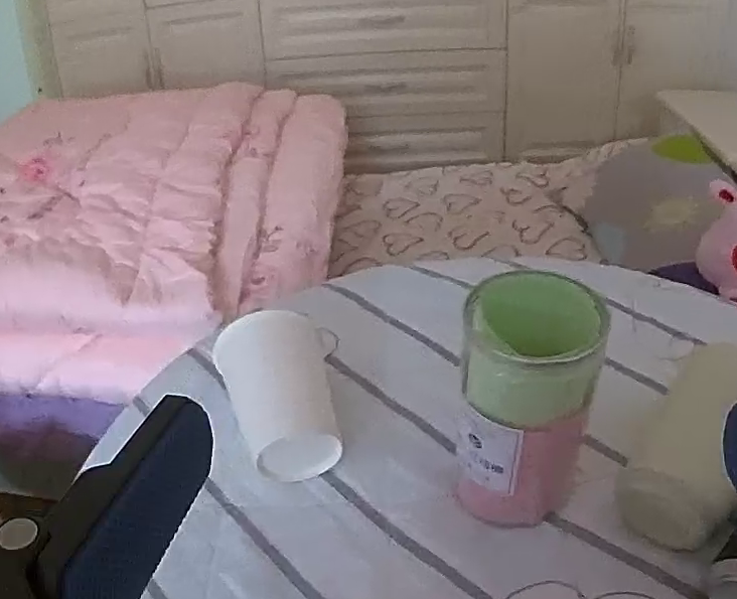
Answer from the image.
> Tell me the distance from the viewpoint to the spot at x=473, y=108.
196.8 cm, roughly.
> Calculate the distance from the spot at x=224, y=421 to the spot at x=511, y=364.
~22.4 cm
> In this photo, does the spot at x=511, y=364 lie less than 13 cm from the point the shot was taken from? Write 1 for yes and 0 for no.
0
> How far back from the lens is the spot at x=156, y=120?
The depth is 135.4 cm.
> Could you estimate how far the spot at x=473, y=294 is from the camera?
28.5 cm or so.
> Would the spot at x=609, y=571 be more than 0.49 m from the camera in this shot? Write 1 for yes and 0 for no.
0
